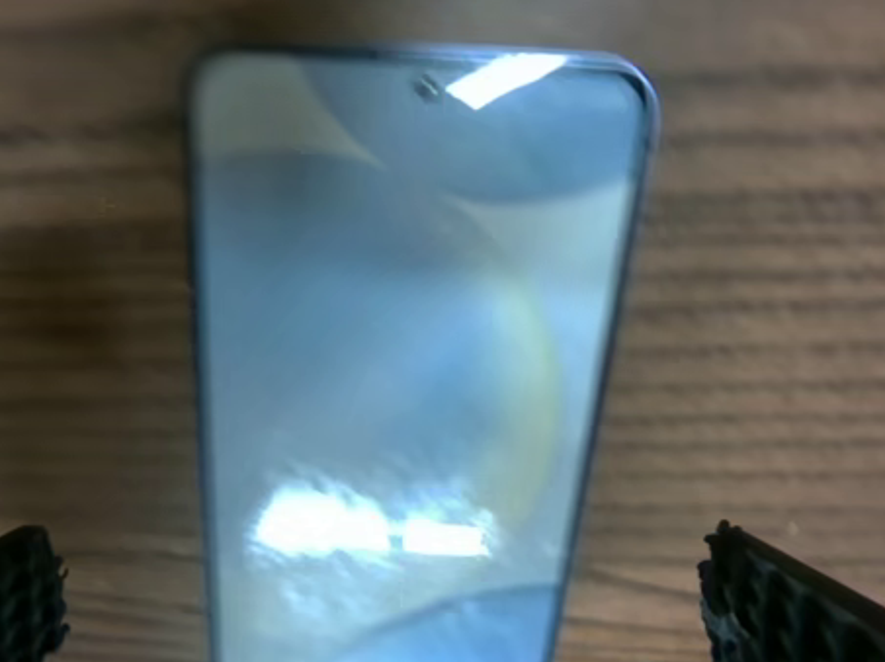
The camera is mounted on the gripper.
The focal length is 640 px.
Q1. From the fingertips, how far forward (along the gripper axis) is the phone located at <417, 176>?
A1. About 4.1 cm.

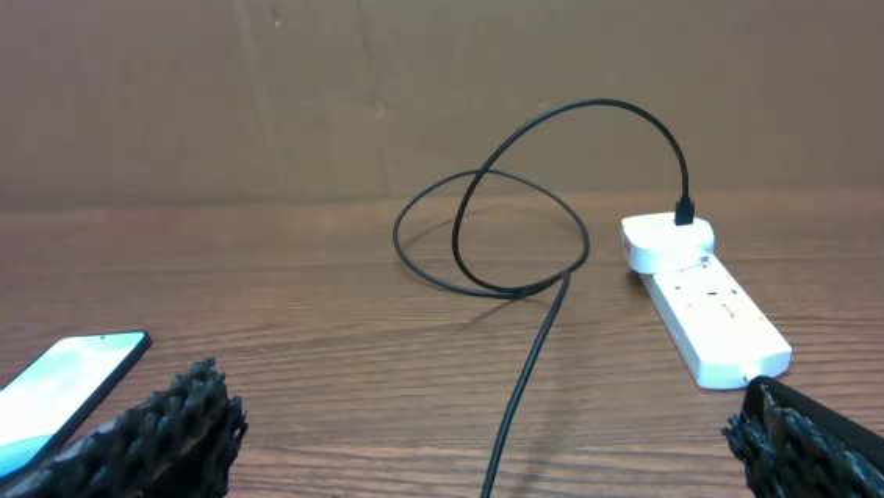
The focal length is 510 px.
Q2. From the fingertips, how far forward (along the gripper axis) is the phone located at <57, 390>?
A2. About 19.6 cm.

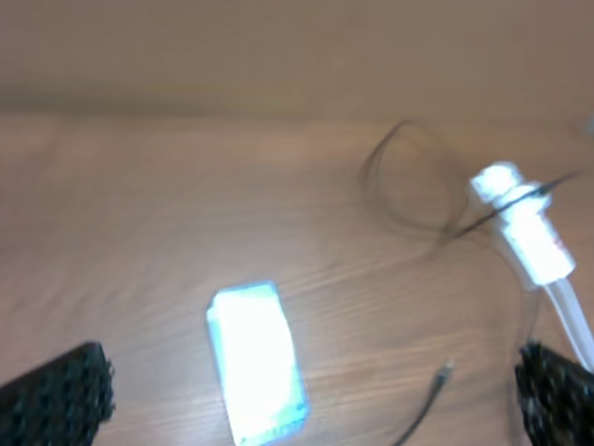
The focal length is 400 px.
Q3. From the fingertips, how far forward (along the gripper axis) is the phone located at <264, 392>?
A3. About 24.4 cm.

